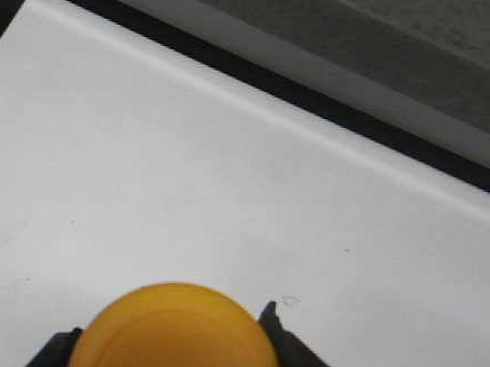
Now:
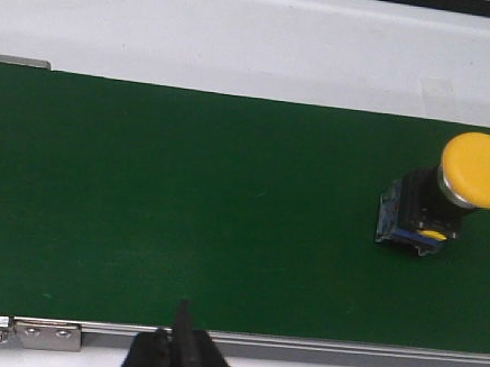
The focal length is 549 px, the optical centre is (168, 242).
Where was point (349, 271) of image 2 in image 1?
out of view
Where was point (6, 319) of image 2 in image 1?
out of view
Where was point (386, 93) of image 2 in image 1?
out of view
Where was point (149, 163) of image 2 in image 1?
out of view
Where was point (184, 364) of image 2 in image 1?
on the gripper
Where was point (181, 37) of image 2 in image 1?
out of view
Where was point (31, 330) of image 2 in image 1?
out of view
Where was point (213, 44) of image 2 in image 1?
out of view
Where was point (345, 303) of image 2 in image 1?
out of view
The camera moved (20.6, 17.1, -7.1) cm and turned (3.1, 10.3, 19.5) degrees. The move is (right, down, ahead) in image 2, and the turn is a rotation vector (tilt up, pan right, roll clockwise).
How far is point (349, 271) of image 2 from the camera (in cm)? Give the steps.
Match in image 1: out of view, so can't triangulate
Depth by eye ≈ 30.9 cm
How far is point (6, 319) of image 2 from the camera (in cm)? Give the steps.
Match in image 1: out of view, so can't triangulate
Depth by eye ≈ 27.1 cm
